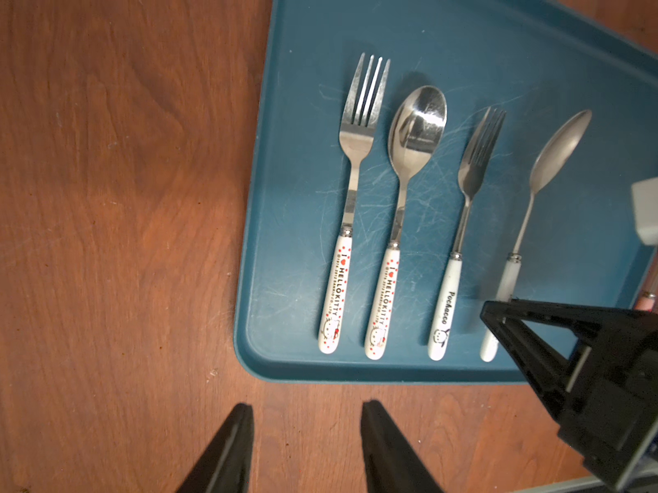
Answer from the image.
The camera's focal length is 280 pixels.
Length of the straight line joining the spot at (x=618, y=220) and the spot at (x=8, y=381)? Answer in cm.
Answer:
48.7
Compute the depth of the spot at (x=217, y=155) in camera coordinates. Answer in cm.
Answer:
16.1
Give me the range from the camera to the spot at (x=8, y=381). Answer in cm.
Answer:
15.4
